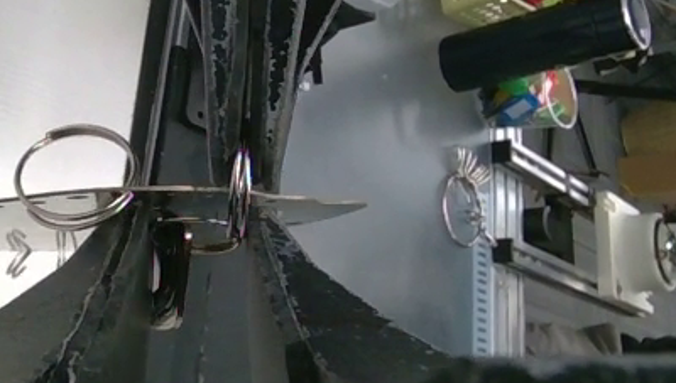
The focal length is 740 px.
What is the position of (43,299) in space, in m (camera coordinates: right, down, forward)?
(-0.037, 0.014, 0.090)

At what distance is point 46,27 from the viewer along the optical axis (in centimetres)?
47.4

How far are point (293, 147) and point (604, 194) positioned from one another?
631 mm

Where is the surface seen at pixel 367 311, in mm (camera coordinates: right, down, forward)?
(3, 15, 96)

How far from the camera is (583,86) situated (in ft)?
10.856

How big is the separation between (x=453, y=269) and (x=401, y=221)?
0.103 m

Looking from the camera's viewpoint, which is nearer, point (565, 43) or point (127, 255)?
point (127, 255)

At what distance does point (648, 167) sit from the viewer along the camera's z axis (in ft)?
11.558

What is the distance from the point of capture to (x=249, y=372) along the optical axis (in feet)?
1.911

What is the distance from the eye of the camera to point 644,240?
3.661 feet

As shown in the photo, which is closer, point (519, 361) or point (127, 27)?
point (519, 361)

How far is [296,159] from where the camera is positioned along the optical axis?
0.665 metres

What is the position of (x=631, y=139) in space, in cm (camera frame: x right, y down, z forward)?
(130.1, -24.8, 358.8)

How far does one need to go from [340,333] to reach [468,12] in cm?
86.2

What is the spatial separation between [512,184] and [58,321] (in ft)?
3.061

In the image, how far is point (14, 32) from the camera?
1.489ft

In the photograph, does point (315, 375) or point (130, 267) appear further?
point (130, 267)

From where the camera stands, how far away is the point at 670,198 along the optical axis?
135.60 inches

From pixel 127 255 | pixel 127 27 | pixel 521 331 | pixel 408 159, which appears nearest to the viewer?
pixel 127 255

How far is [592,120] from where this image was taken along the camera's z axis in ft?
11.082

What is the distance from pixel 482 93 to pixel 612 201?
1.054 feet

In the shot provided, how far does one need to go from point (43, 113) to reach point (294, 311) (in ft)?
1.391

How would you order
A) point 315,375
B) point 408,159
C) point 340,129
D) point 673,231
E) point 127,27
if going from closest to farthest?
point 315,375 → point 127,27 → point 340,129 → point 408,159 → point 673,231
